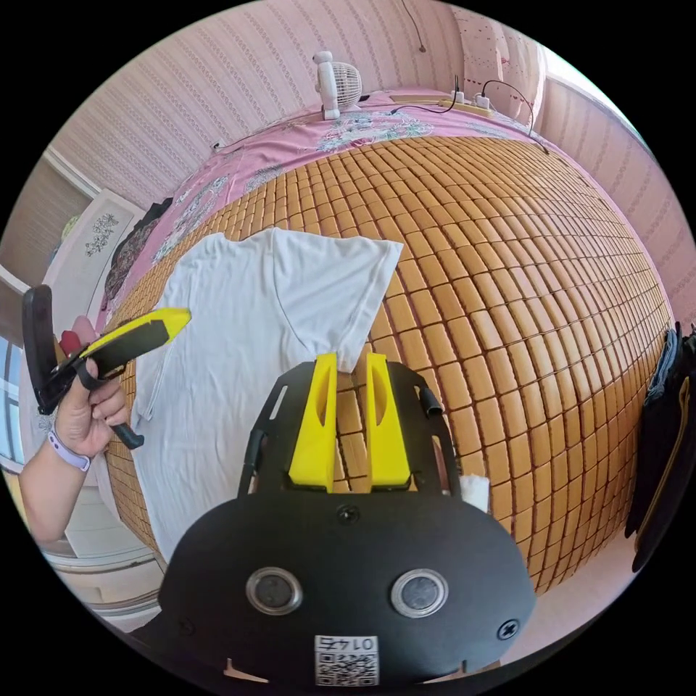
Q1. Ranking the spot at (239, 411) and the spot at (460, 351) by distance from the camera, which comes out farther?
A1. The spot at (239, 411)

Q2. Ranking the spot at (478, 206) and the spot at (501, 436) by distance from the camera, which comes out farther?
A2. The spot at (478, 206)

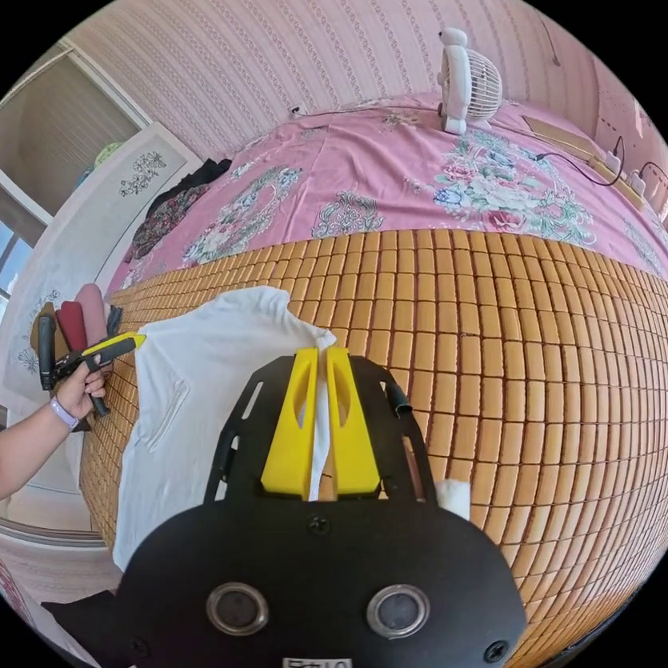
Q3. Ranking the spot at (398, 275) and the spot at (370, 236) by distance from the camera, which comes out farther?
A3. The spot at (370, 236)

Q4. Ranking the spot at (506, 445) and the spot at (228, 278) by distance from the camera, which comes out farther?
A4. The spot at (228, 278)

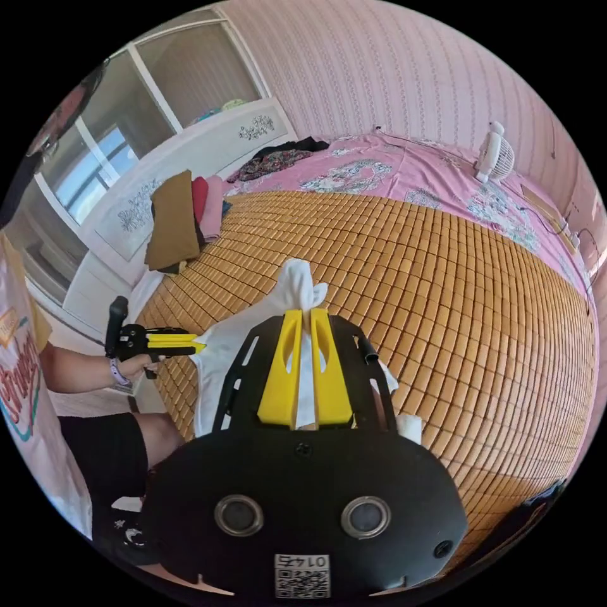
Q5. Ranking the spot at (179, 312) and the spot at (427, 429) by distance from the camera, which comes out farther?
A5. The spot at (179, 312)

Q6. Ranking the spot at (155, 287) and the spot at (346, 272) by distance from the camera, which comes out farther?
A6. The spot at (155, 287)

